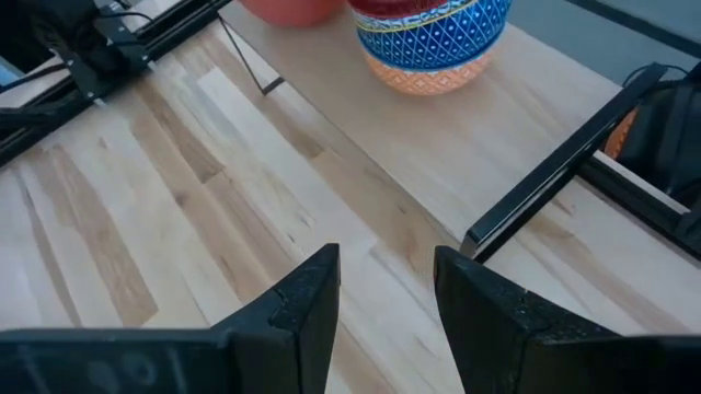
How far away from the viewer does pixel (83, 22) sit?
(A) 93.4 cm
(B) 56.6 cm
B
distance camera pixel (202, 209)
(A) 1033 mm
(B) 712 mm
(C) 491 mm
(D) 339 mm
C
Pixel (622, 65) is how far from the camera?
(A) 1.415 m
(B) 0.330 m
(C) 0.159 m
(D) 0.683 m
A
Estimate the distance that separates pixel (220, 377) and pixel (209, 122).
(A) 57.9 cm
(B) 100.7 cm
A
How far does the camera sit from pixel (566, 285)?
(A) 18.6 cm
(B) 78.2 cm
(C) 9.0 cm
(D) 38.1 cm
D
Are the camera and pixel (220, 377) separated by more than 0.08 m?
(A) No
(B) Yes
A
